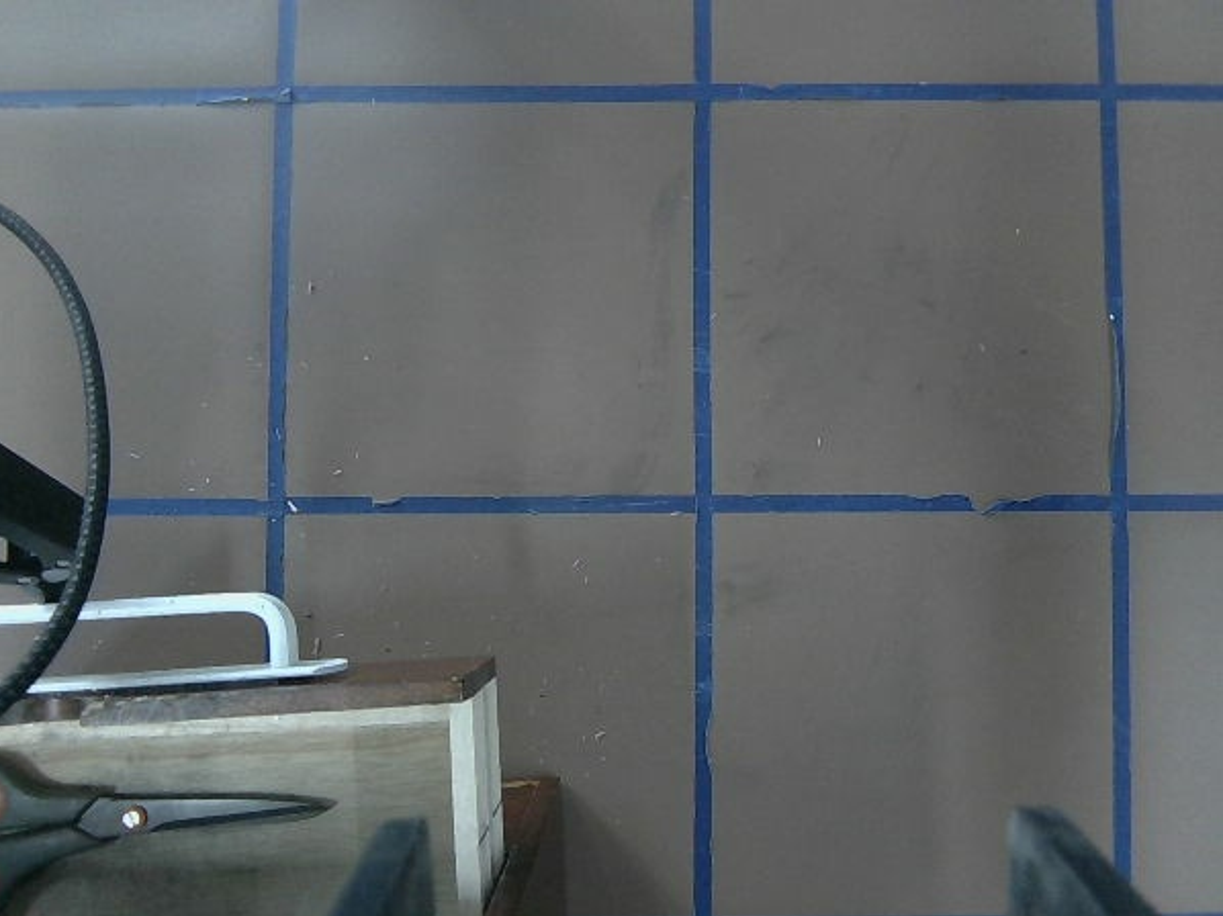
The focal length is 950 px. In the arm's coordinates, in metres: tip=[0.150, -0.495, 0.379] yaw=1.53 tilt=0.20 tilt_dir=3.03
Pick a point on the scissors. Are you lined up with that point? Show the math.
Scissors: pixel (39, 818)
Going straight down, the gripper lands at: (662, 659)
Error right in the image ≈ -0.231 m
Error up in the image ≈ -0.037 m
Image right, in the arm's axes = (cos(yaw), sin(yaw)) = (cos(1.53), sin(1.53)) = (0.041, 0.999)
Image up, in the arm's axes = (-sin(yaw), cos(yaw)) = (-0.999, 0.041)
Move = error right × image right + error up × image up = -0.231 × (0.041, 0.999) + (-0.037) × (-0.999, 0.041) = (0.027, -0.232) m
Target = tip + move = (0.150, -0.495) + (0.027, -0.232) = (0.177, -0.727) m
Length of the move = √(0.027² + (-0.232)²) = 0.234 m
Lined up (within 0.02 m)? 0.234 ≥ 0.02, so no
